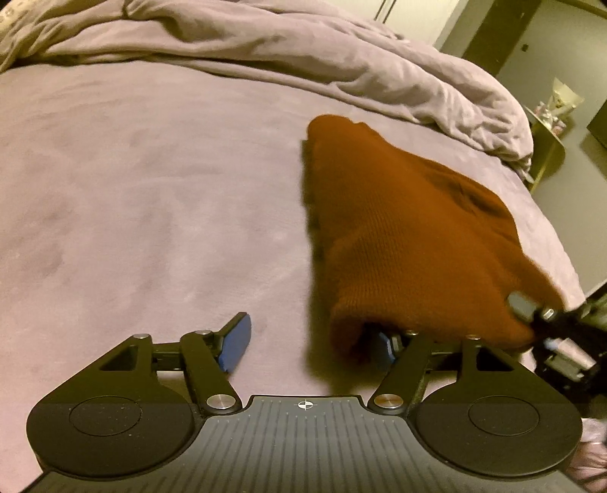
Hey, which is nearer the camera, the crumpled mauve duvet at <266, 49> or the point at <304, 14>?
crumpled mauve duvet at <266, 49>
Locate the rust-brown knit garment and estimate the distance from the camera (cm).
<402, 228>, 14.7 cm
